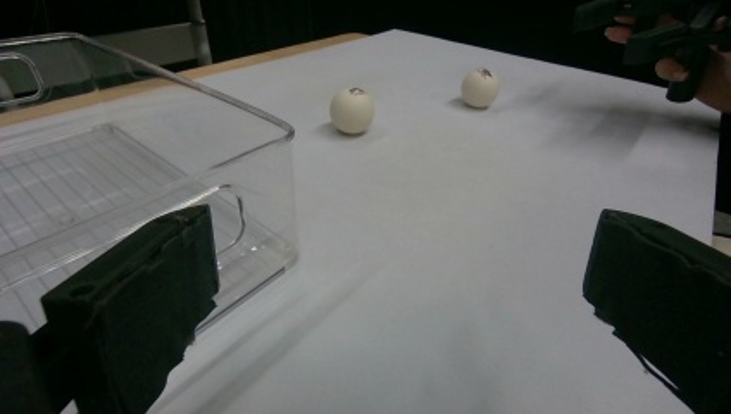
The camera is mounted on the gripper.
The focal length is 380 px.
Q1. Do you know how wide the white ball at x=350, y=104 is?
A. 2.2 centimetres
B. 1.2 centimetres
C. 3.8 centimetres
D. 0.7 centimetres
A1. C

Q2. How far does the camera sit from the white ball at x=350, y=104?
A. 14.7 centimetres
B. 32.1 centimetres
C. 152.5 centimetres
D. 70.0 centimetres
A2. B

